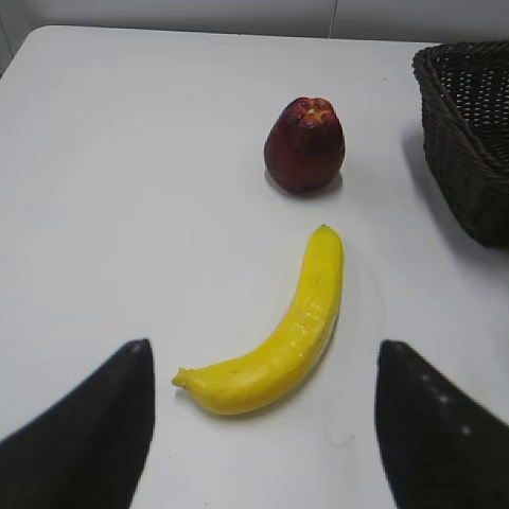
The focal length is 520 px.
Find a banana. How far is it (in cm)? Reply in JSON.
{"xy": [312, 313], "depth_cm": 36.9}
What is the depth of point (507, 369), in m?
0.373
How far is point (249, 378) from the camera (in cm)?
33.8
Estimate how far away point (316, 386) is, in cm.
36.5
